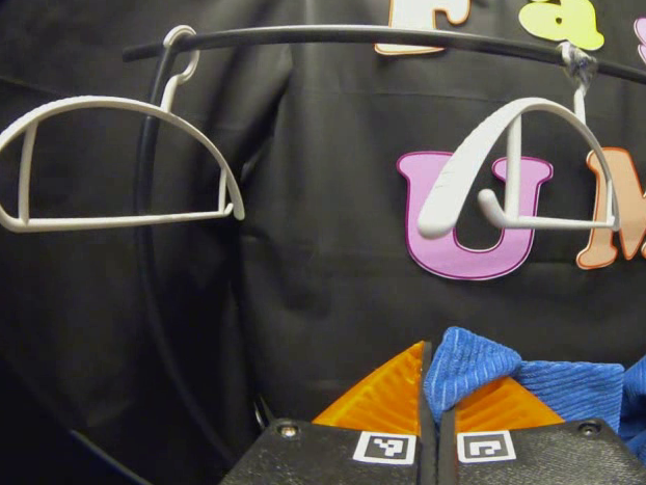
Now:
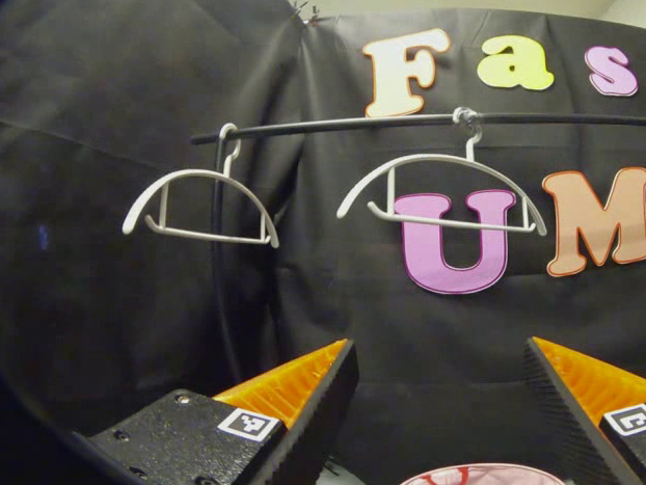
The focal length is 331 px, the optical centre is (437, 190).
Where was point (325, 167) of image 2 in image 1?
[315, 108]
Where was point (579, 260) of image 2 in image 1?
[610, 251]
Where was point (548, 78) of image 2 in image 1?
[598, 39]
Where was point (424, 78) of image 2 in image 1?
[455, 13]
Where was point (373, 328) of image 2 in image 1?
[358, 316]
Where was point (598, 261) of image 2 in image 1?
[628, 254]
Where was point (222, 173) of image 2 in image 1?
[157, 105]
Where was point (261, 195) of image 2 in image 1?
[223, 141]
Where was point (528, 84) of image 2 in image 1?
[574, 41]
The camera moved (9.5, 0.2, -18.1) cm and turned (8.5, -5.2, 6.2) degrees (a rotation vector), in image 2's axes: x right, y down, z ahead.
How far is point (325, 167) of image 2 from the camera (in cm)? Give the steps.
Same point in image 1: (315, 108)
Lens distortion: too large to triangulate
Estimated depth ~ 86.8 cm
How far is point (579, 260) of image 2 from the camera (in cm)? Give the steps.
Same point in image 1: (610, 251)
Lens distortion: too large to triangulate
Estimated depth ~ 77.1 cm
